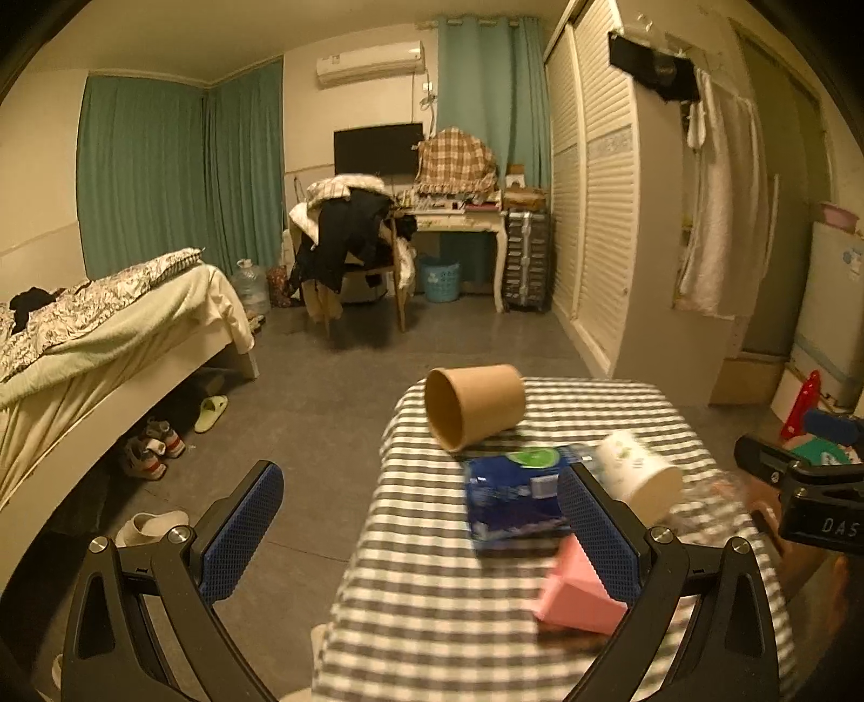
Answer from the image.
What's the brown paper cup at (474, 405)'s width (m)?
Best guess: 0.076 m.
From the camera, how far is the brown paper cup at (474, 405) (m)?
It's 0.308 m away.
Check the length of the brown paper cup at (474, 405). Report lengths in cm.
I'd put the brown paper cup at (474, 405) at 11.1 cm.
